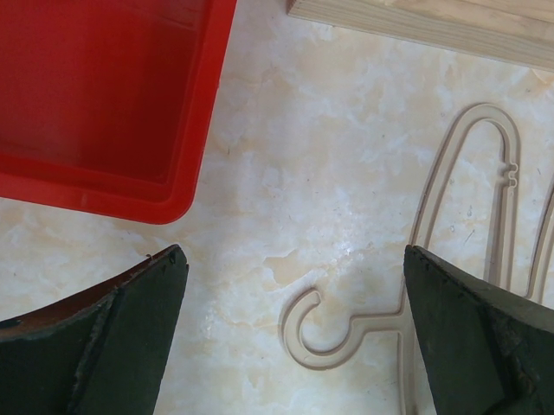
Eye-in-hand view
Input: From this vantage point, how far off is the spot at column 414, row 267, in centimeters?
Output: 13.6
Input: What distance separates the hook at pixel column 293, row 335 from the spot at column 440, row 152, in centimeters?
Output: 21.5
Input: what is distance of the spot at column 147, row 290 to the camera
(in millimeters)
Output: 112
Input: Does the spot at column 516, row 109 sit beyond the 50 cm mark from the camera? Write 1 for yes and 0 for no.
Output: 0
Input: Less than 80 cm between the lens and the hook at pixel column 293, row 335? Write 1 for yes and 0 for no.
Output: 1
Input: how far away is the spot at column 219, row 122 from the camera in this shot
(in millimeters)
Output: 300
